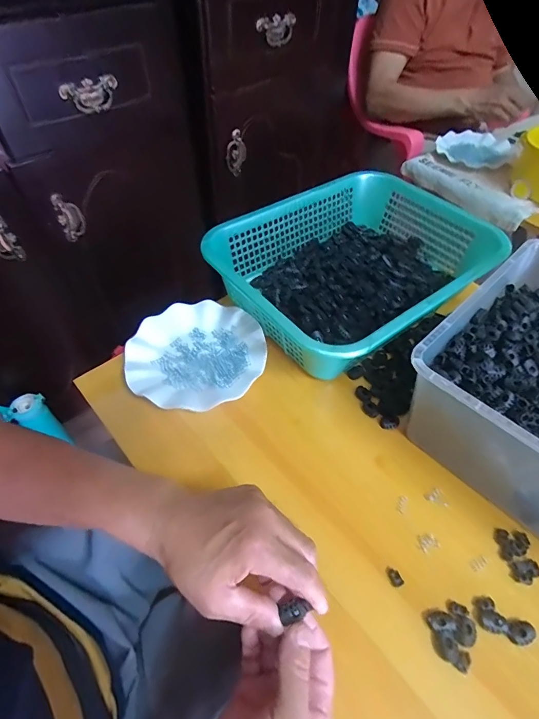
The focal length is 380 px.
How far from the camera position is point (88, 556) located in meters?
0.43

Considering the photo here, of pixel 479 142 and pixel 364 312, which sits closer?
pixel 364 312

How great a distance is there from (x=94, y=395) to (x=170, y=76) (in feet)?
1.79

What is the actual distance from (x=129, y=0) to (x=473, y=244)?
0.61m

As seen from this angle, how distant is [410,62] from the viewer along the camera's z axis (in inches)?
40.75

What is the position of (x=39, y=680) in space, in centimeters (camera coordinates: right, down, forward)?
(-18.0, 25.1, 30.1)

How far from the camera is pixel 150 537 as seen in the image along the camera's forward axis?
283mm

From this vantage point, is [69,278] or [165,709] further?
[69,278]

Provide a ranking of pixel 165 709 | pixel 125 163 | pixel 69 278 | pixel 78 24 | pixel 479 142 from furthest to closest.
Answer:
pixel 479 142
pixel 69 278
pixel 125 163
pixel 78 24
pixel 165 709

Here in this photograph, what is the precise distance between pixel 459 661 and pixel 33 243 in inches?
31.68

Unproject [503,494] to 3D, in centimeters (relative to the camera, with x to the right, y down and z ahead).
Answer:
(24.2, 14.0, 39.7)

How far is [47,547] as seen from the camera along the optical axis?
0.41 meters

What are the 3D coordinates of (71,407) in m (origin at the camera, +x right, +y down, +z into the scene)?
(-0.442, 0.107, 0.858)

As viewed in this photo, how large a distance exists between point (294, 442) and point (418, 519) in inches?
6.14

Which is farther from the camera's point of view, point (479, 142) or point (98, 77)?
point (479, 142)

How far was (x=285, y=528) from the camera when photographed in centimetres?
28.8

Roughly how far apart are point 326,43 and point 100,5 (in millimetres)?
450

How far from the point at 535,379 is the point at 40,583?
57.9cm

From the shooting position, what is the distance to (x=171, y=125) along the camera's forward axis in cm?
69.5

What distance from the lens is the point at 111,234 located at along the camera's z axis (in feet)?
2.45

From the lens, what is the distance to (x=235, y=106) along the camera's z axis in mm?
728

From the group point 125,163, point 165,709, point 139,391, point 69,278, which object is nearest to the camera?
point 165,709

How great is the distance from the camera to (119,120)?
0.64 metres
